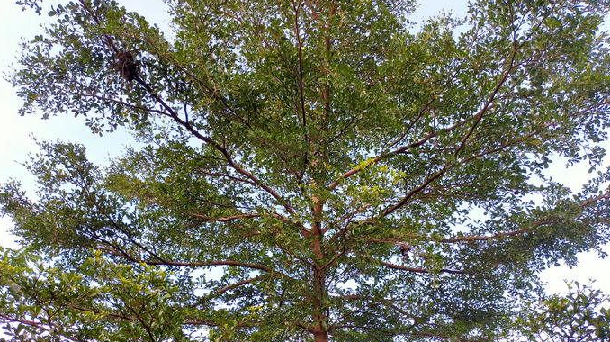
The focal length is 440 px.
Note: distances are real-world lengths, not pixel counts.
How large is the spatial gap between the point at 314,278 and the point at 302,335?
2.31 m

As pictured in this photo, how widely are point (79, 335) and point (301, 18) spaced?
6.40m

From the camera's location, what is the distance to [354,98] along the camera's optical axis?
23.2 feet

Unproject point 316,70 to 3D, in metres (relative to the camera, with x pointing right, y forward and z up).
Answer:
(0.19, 7.72, 1.74)

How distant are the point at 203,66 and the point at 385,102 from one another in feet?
10.2

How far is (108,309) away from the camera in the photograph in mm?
6615

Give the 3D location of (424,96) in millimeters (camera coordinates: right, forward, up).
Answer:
(1960, 7319, 1219)

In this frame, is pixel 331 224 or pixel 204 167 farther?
pixel 204 167

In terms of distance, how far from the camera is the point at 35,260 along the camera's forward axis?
196 inches

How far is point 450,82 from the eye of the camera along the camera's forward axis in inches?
299

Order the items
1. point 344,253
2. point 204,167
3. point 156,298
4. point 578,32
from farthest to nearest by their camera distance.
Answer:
point 204,167 > point 344,253 > point 578,32 > point 156,298

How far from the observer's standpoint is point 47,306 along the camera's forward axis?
4765 mm

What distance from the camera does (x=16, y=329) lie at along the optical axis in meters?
4.61

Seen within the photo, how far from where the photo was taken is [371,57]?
977 centimetres

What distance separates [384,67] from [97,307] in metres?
5.78

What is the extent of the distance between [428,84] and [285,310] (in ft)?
14.8

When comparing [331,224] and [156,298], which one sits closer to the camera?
[156,298]

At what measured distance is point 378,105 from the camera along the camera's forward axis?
713cm

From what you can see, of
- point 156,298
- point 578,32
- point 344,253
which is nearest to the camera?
point 156,298

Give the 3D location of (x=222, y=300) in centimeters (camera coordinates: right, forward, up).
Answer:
(-164, 882, -258)

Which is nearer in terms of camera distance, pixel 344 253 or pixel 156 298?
pixel 156 298

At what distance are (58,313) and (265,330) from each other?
3.16m

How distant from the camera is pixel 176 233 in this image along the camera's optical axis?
898cm
